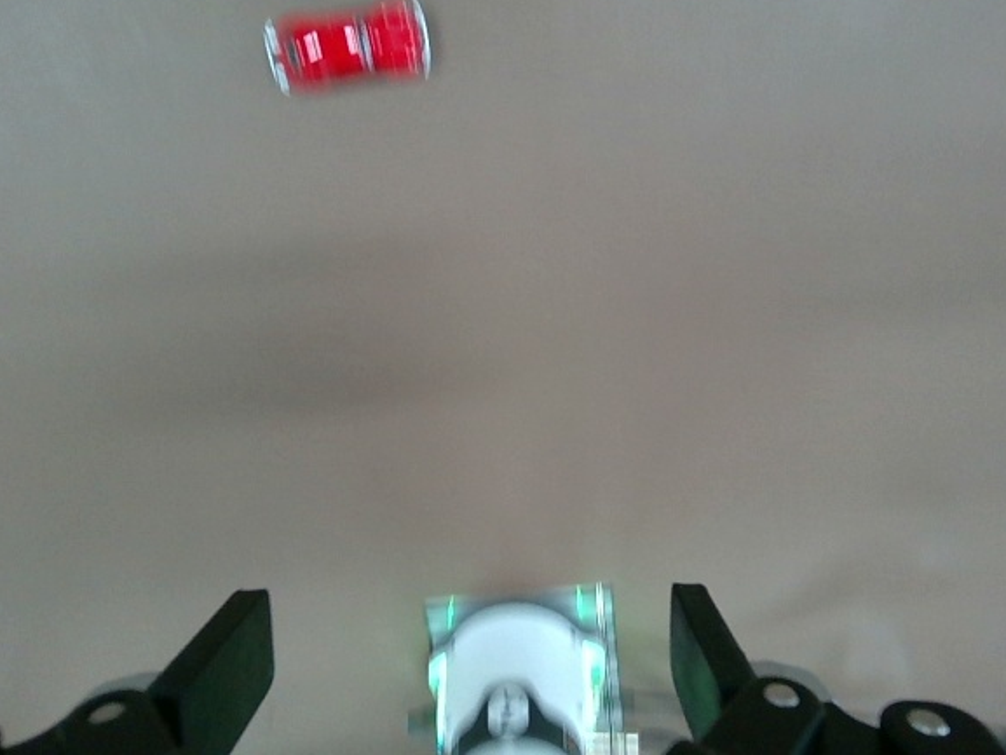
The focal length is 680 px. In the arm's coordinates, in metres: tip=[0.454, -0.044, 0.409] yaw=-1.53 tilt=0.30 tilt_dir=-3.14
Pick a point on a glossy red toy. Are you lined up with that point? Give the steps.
Glossy red toy: at (316, 53)
Spot straight below the gripper: (508, 228)
Offset right in the image ~ -0.136 m
Offset up in the image ~ 0.134 m
Image right, in the arm's axes = (cos(yaw), sin(yaw)) = (cos(-1.53), sin(-1.53)) = (0.041, -0.999)
Image up, in the arm's axes = (-sin(yaw), cos(yaw)) = (0.999, 0.041)
Move = offset right * image right + offset up * image up = -0.136 * (0.041, -0.999) + 0.134 * (0.999, 0.041) = (0.128, 0.141) m
Target = tip + move = (0.454, -0.044) + (0.128, 0.141) = (0.582, 0.097) m
Length of the move = sqrt(0.128**2 + 0.141**2) = 0.190 m
Lined up (within 0.02 m)? 0.190 >= 0.02, so no
